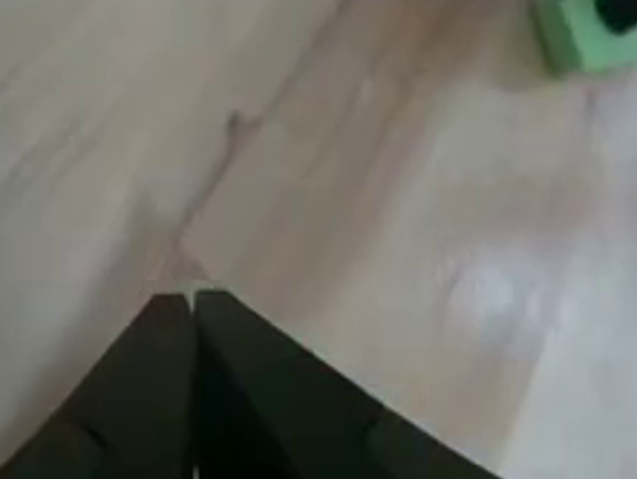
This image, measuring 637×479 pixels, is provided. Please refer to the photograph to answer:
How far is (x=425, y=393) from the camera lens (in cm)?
17.9

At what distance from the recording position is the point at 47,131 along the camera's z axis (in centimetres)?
13.4

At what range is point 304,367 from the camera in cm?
8.6

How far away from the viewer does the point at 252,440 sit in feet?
0.259

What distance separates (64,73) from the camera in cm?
13.8

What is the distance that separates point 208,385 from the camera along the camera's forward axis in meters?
0.089

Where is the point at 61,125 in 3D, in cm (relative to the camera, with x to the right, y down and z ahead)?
(-3.8, -1.7, 13.5)

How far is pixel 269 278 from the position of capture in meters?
0.159

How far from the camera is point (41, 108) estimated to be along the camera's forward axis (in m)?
0.134

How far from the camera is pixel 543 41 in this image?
0.238 meters
